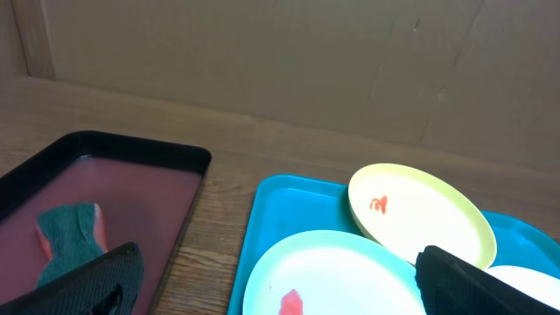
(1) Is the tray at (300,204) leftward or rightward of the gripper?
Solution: Right
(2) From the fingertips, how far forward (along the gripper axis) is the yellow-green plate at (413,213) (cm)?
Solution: Approximately 25.0cm
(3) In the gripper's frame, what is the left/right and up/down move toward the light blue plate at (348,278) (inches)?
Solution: 2.7in to the right, 6.5in down
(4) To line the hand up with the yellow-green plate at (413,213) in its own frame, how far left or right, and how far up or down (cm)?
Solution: 18.4cm to the right, 17.1cm down
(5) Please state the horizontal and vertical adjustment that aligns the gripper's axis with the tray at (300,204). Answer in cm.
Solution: 2.6cm to the right, 14.9cm down
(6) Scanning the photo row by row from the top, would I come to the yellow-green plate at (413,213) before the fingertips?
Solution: Yes
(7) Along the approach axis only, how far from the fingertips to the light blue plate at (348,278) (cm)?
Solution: Approximately 13.5cm
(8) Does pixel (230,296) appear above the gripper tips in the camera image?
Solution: No
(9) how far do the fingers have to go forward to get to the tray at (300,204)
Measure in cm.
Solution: Approximately 24.3cm
